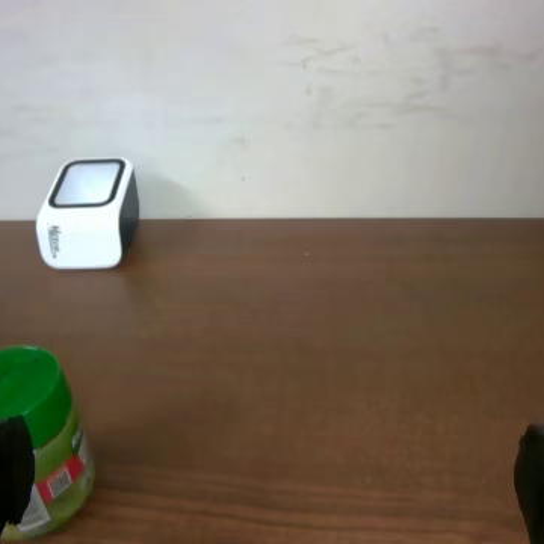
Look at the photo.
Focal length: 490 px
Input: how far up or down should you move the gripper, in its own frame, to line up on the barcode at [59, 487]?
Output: 13.6 cm down.
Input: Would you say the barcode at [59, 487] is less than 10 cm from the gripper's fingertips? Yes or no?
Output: No.
